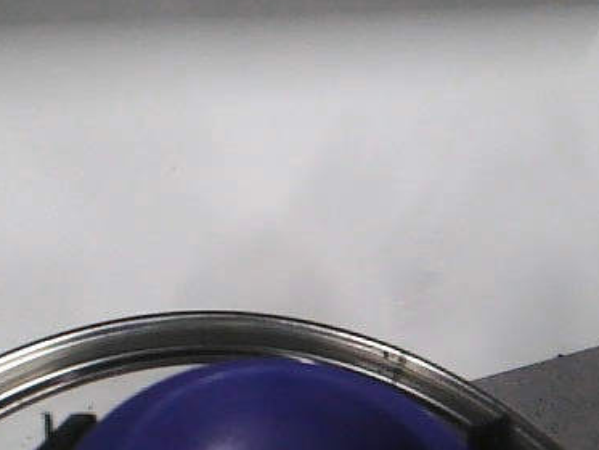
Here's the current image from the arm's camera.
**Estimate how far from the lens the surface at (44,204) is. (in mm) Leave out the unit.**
353

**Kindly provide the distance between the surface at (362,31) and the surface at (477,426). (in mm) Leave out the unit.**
254

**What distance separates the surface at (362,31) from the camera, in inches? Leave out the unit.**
15

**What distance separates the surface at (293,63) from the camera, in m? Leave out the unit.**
0.38

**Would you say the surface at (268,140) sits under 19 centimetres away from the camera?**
No.

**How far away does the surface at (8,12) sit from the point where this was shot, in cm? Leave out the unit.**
31

